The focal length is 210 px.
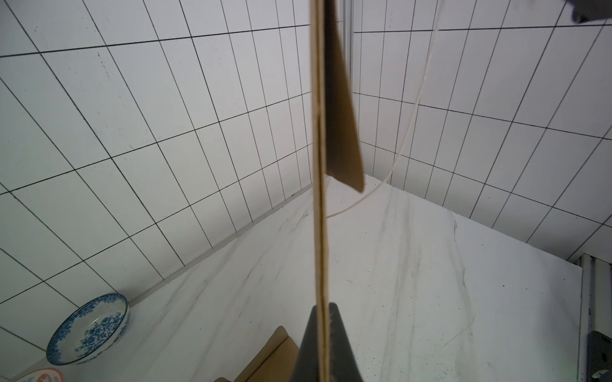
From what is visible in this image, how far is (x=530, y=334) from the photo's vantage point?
0.394m

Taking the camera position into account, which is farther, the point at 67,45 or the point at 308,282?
the point at 308,282

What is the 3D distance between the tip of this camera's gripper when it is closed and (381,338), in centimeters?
38.8

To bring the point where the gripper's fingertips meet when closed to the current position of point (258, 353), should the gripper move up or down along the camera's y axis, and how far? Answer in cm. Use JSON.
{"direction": "down", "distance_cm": 21.9}

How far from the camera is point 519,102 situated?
0.470 metres

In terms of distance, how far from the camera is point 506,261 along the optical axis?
20.04 inches

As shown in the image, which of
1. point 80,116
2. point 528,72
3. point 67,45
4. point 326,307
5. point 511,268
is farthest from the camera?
point 511,268

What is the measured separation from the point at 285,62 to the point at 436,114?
0.435 meters

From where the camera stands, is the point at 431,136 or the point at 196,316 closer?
the point at 196,316

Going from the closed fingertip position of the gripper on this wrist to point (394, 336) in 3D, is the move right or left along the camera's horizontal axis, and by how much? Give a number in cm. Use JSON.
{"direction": "right", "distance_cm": 14.6}

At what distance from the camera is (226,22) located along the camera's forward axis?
44.2 centimetres

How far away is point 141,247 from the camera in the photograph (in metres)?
0.488

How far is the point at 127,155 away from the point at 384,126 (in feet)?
2.271

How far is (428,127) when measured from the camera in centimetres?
63.3

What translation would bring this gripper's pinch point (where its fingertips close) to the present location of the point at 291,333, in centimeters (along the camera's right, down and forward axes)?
(-4.8, 20.5, 31.8)

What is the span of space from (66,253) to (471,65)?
0.921 meters

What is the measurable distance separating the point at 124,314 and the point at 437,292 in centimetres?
63.3

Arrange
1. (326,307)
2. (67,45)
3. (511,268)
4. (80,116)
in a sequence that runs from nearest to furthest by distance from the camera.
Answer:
(326,307), (67,45), (80,116), (511,268)

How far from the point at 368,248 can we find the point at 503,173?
0.392 meters

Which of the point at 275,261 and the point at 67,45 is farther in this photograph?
the point at 275,261

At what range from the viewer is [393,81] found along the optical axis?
644mm

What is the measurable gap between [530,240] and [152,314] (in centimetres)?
93.8

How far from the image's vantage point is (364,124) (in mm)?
788

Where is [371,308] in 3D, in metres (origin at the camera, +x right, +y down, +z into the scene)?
(0.113, 0.226, 0.442)

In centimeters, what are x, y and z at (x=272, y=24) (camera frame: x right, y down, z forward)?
(-10.5, -37.3, 50.8)

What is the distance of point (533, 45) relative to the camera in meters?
0.420

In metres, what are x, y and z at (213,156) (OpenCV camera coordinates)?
(-0.254, -0.081, 0.527)
